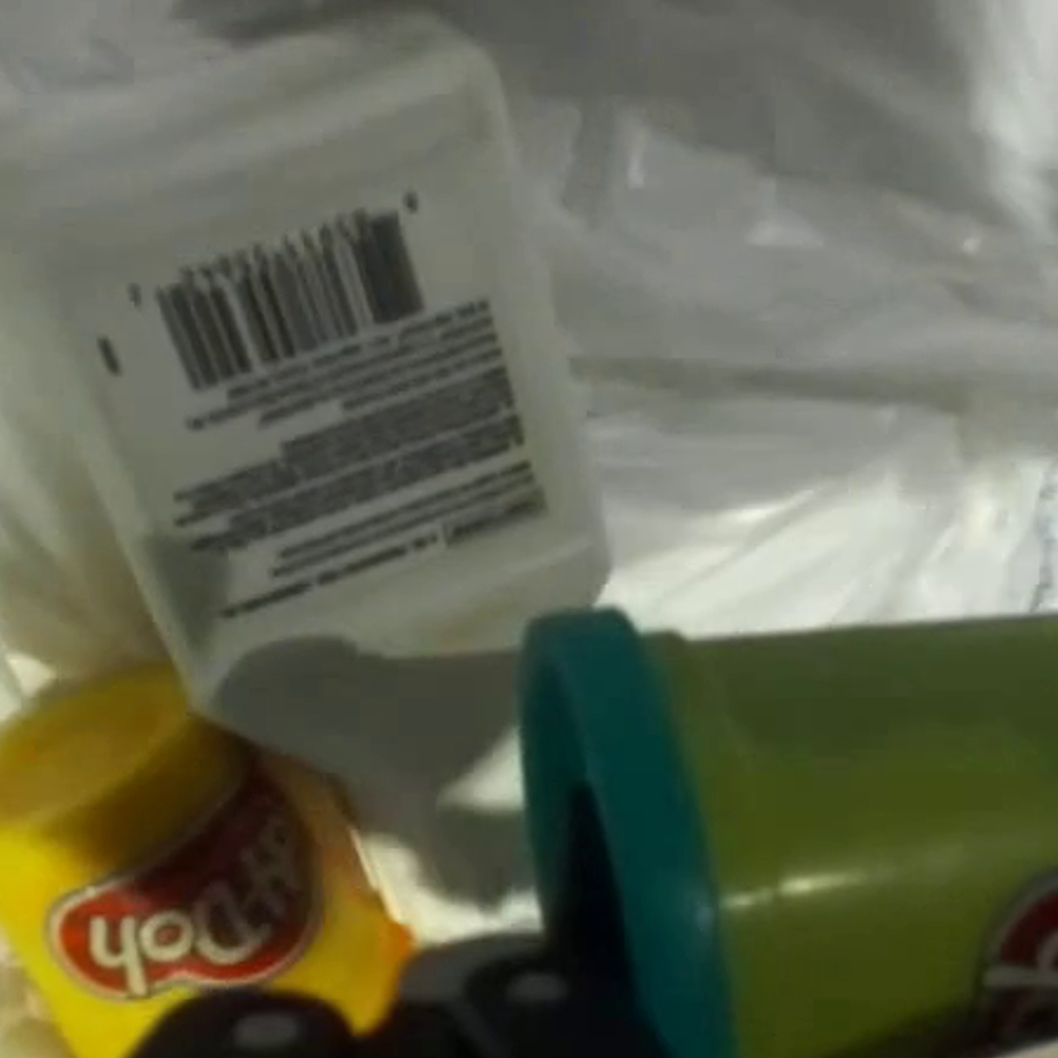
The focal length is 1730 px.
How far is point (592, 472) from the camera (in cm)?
21.2
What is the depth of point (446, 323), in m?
0.192
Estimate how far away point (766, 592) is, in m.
0.235
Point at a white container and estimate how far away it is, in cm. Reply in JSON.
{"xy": [258, 225], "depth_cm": 18.0}
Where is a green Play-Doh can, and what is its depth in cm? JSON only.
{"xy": [896, 832], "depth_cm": 11.5}
